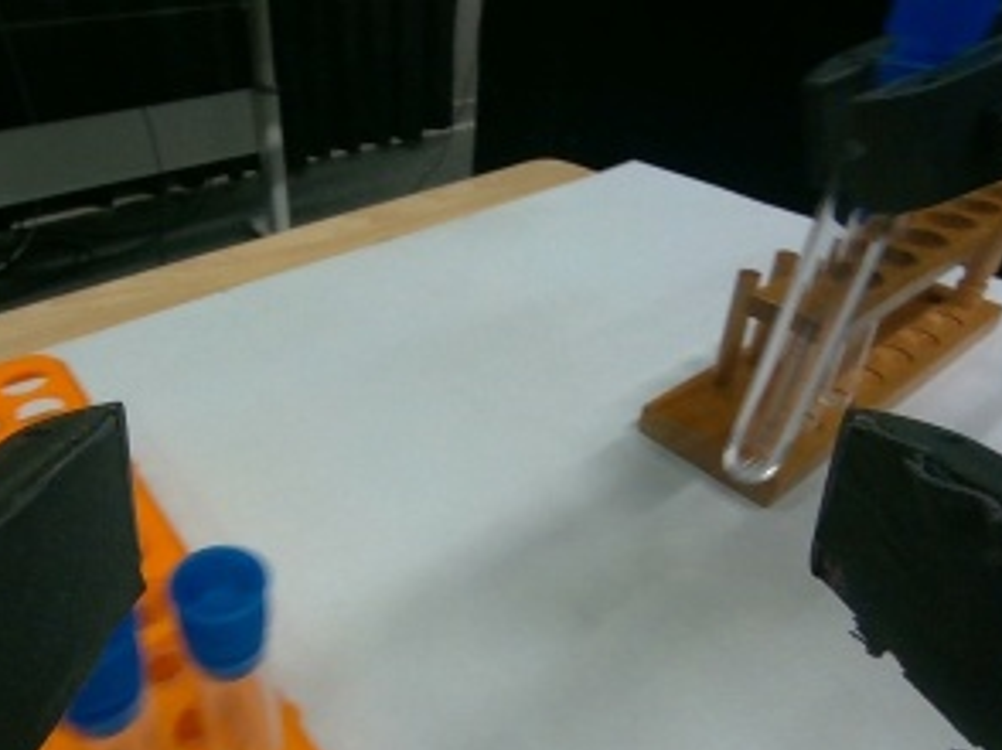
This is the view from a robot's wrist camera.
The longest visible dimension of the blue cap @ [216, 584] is 2.2 cm.
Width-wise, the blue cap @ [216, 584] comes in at 1.3 cm.
